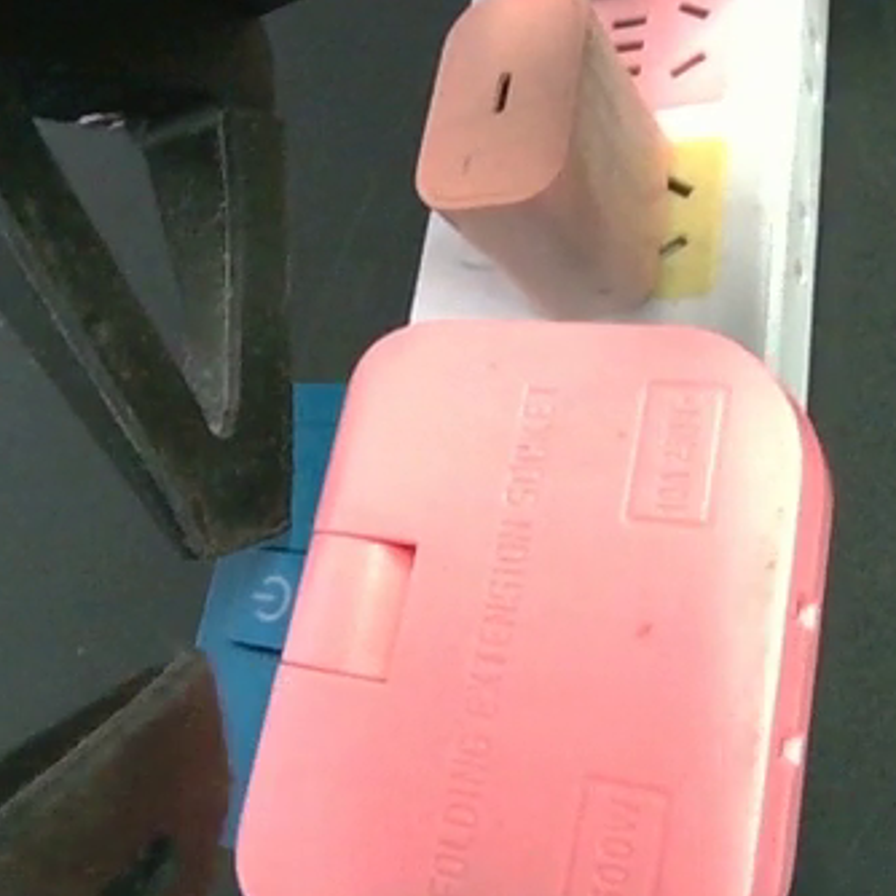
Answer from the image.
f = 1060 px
Q1. Please indicate whether the socket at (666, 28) is to the right or left of the gripper jaws in the image.
a. left
b. right
A1. b

Q2. Would a 0.2 meters advance of the gripper leave its fingertips short of the spot where they're even with the plug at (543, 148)?
a. Yes
b. No
A2. b

Q3. Seen in this image, does the plug lie left or right of the gripper?
a. left
b. right
A3. a

Q4. Can you tell me whether moving the gripper 0.34 meters forward would leave its fingertips short of the socket?
a. No
b. Yes
A4. a

